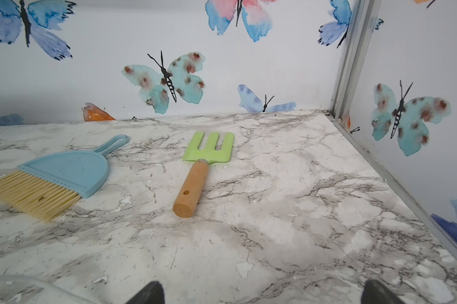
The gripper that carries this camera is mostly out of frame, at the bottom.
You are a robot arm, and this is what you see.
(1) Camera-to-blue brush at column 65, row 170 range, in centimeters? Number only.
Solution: 27.7
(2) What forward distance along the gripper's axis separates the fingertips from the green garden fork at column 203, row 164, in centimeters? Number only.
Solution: 19.2
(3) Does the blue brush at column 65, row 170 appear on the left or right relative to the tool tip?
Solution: left
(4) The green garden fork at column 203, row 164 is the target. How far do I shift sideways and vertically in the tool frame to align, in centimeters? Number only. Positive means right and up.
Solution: (-7.5, -2.4)
